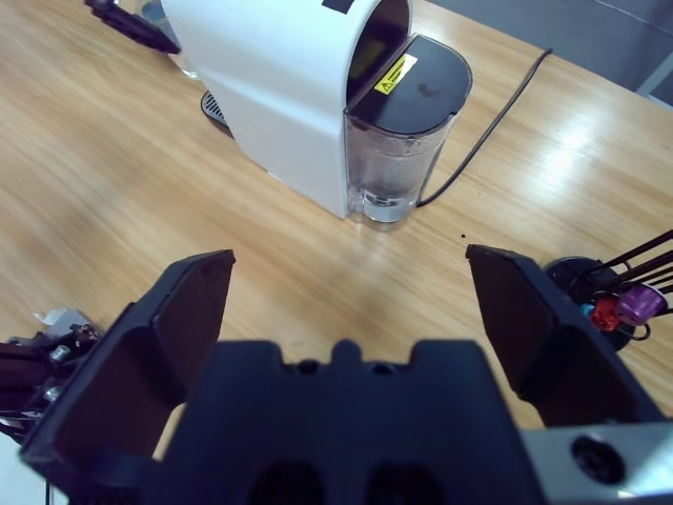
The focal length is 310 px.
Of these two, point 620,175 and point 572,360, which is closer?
point 572,360

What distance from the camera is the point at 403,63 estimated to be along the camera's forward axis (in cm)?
24.6

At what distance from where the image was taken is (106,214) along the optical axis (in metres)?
0.396

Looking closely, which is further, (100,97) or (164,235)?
(100,97)

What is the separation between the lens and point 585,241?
0.372 meters

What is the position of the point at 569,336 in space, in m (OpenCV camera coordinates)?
(0.052, 0.016, 0.072)

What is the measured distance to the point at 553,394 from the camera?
0.078 m

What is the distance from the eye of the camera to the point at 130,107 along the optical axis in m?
0.454

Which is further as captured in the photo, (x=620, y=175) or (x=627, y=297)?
(x=620, y=175)

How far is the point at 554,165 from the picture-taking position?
1.336 feet

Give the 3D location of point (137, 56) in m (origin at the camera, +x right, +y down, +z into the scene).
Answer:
(-0.332, -0.337, 0.489)

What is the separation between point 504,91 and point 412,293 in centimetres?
33.6

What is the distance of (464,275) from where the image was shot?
14.29 inches

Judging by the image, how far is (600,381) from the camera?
0.064 m

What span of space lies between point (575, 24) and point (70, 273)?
2281mm

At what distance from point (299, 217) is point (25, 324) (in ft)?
1.115

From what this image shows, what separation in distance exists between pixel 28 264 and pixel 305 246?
0.343 m
